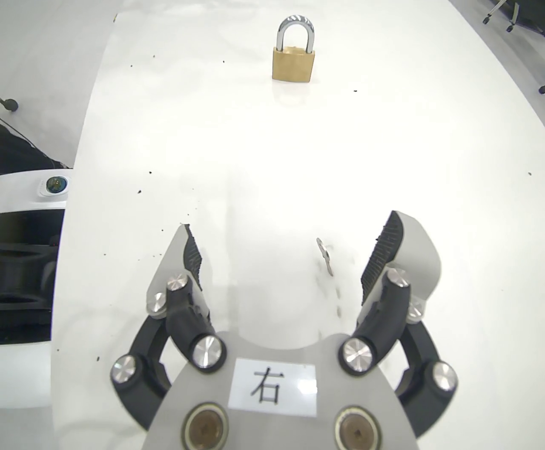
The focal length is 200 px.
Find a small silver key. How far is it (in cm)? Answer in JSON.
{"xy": [325, 255], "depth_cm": 16.6}
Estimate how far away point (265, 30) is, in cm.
26.6
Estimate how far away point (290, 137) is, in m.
0.205
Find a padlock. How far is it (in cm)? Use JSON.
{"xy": [294, 59], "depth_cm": 21.4}
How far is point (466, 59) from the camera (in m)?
0.269
